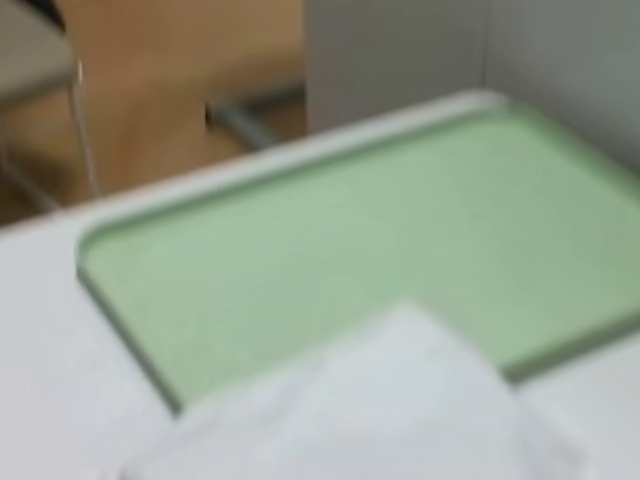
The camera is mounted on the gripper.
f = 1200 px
point <164, 473> depth from viewpoint = 59.6 centimetres.
closer to camera (point <359, 295> vs point <216, 469>) = Point <216, 469>.
point <156, 134> distance from viewpoint = 233.4 centimetres.
depth order point <605, 291> vs point <272, 130> - farther = Point <272, 130>.
camera range to point <240, 253> = 77.9 centimetres.
point <359, 295> → point <216, 469> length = 17.6 centimetres.
